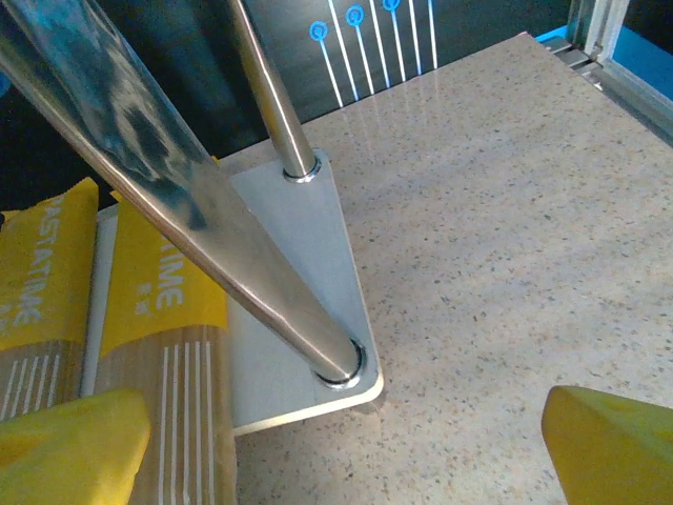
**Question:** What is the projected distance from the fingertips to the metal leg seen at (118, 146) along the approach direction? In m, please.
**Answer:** 0.018 m from the fingertips.

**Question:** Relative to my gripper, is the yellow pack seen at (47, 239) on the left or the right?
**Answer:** Left, no doubt.

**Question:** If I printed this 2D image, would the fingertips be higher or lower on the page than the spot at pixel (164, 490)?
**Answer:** The fingertips are higher in the 2D image.

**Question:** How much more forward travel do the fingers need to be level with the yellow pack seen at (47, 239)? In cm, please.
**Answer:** I'd say 21.6 cm.

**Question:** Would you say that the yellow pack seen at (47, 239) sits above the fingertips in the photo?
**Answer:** Yes.

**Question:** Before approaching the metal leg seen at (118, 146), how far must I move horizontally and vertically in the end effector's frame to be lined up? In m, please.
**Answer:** You'd move 0.047 m to the left and 0.055 m up.

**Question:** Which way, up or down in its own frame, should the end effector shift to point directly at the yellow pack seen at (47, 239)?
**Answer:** It's down.

